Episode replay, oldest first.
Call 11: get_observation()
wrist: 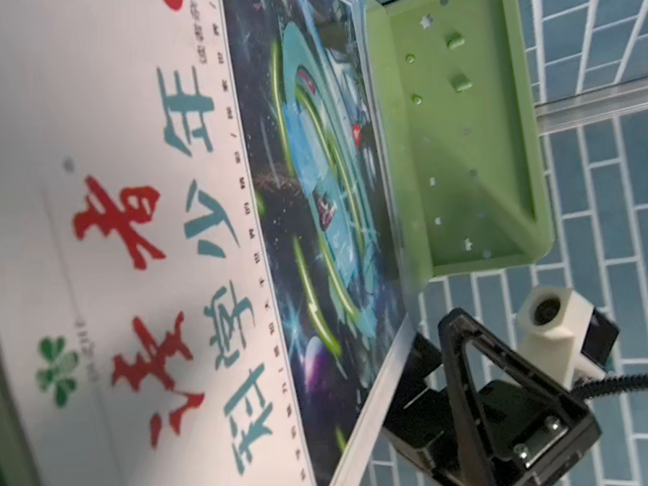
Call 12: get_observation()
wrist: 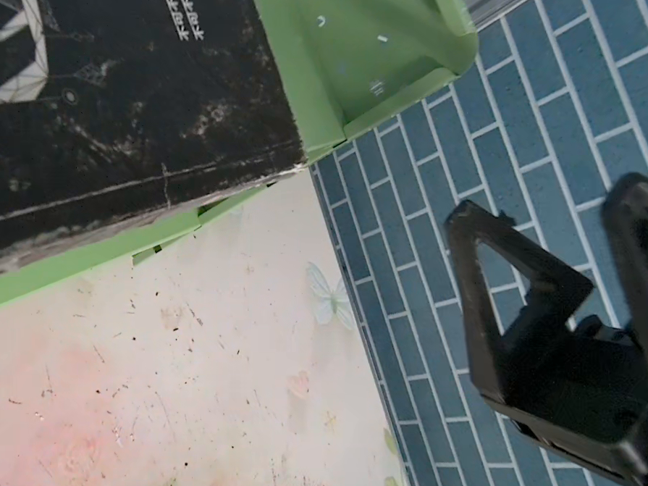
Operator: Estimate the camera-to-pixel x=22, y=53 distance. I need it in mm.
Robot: 99 mm.
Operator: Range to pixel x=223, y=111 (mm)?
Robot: 143 mm.
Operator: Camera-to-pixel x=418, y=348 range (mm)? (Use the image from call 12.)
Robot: 766 mm.
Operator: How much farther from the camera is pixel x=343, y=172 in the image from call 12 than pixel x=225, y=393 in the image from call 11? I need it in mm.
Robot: 691 mm.
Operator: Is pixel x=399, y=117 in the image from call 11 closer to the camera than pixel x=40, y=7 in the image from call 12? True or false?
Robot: False.
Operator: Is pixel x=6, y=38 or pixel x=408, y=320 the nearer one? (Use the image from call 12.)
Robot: Pixel x=6, y=38.
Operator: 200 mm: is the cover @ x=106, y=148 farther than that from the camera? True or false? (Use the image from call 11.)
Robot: False.
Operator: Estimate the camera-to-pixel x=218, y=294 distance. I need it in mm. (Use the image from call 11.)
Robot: 120 mm.
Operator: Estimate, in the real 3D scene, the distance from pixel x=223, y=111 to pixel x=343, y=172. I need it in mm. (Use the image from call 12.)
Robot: 671 mm.
